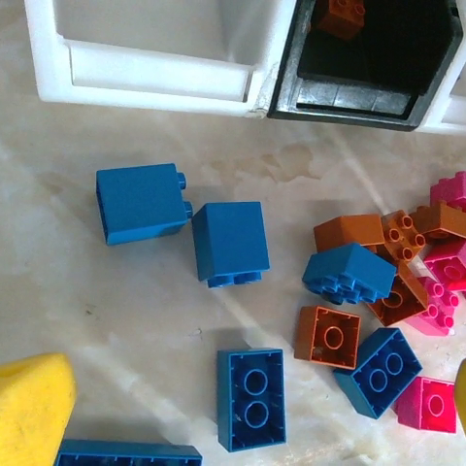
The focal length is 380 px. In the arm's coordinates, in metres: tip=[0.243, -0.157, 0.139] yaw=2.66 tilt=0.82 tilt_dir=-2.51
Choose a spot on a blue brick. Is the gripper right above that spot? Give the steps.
Blue brick: pixel (249, 387)
Going straight down, the gripper lands at: (163, 353)
Offset right in the image ≈ 0.043 m
Offset up in the image ≈ -0.017 m
Image right, in the arm's axes = (cos(yaw), sin(yaw)) = (cos(2.66), sin(2.66)) = (-0.886, 0.463)
Image up, in the arm's axes = (-sin(yaw), cos(yaw)) = (-0.463, -0.886)
Move = offset right × image right + offset up × image up = 0.043 × (-0.886, 0.463) + (-0.017) × (-0.463, -0.886) = (-0.030, 0.035) m
New position = tip + move = (0.243, -0.157) + (-0.030, 0.035) = (0.213, -0.122) m
Length of the move = √((-0.030)² + 0.035²) = 0.046 m
Lined up (within 0.02 m)? 0.046 ≥ 0.02, so no
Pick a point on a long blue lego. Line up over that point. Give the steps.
Long blue lego: pixel (349, 274)
Going straight down, the gripper lands at: (163, 353)
Offset right in the image ≈ 0.086 m
Offset up in the image ≈ 0.043 m
Image right, in the arm's axes = (cos(yaw), sin(yaw)) = (cos(2.66), sin(2.66)) = (-0.886, 0.463)
Image up, in the arm's axes = (-sin(yaw), cos(yaw)) = (-0.463, -0.886)
Move = offset right × image right + offset up × image up = 0.086 × (-0.886, 0.463) + 0.043 × (-0.463, -0.886) = (-0.096, 0.002) m
New position = tip + move = (0.243, -0.157) + (-0.096, 0.002) = (0.147, -0.155) m
Length of the move = √((-0.096)² + 0.002²) = 0.096 m
Lined up before moving (within 0.02 m)? 0.096 ≥ 0.02, so no
